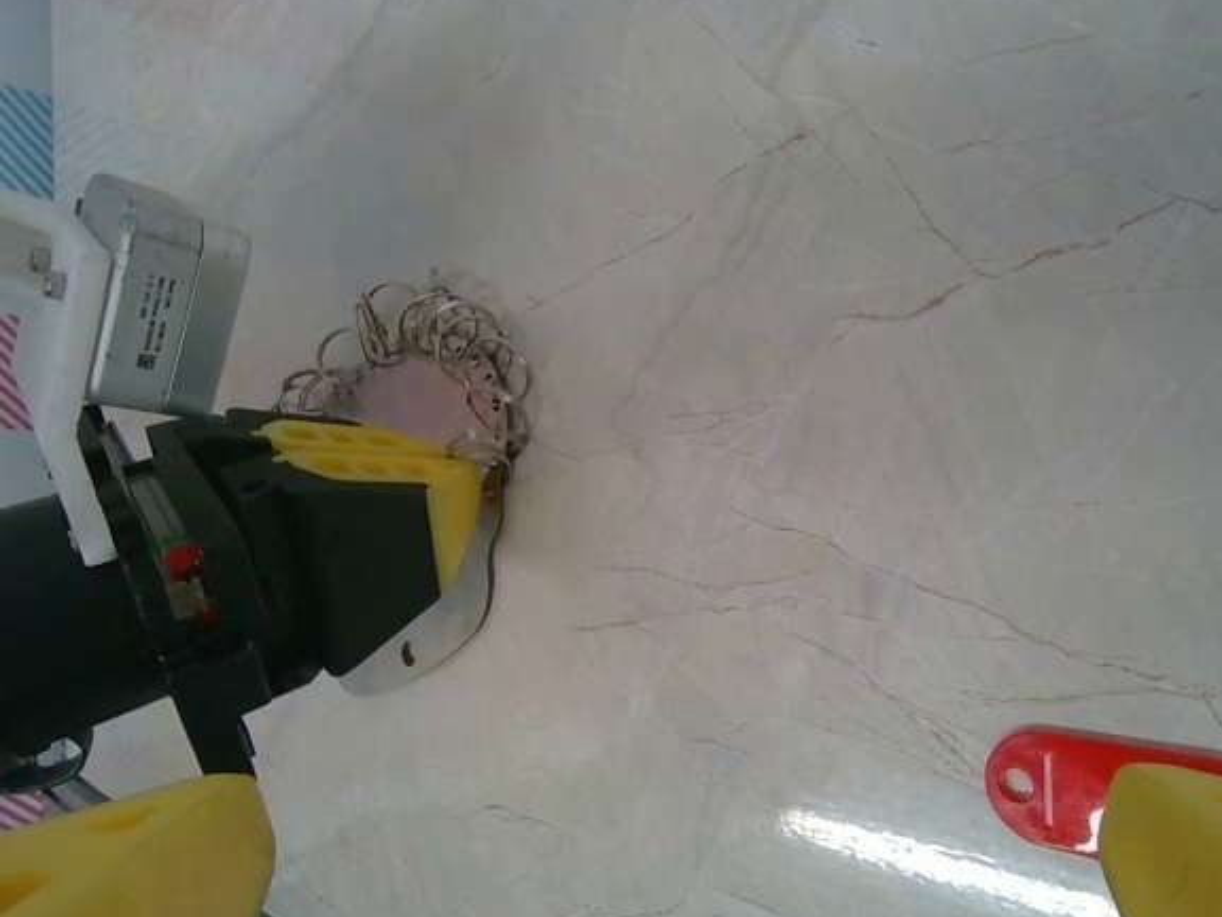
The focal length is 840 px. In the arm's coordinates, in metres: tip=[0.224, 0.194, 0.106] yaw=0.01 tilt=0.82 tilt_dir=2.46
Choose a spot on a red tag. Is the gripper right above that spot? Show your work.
Red tag: at (1083, 777)
Spot straight below the gripper: (990, 682)
Offset right in the picture ≈ 0.018 m
Offset up in the picture ≈ -0.016 m
Picture right, in the arm's axes = (cos(yaw), sin(yaw)) = (cos(0.01), sin(0.01)) = (1.000, 0.010)
Picture up, in the arm's axes = (-sin(yaw), cos(yaw)) = (-0.010, 1.000)
Move = offset right × picture right + offset up × picture up = 0.018 × (1.000, 0.010) + (-0.016) × (-0.010, 1.000) = (0.018, -0.016) m
Target = tip + move = (0.224, 0.194) + (0.018, -0.016) = (0.242, 0.178) m
Length of the move = √(0.018² + (-0.016)²) = 0.024 m
Lined up (within 0.02 m)? 0.024 ≥ 0.02, so no
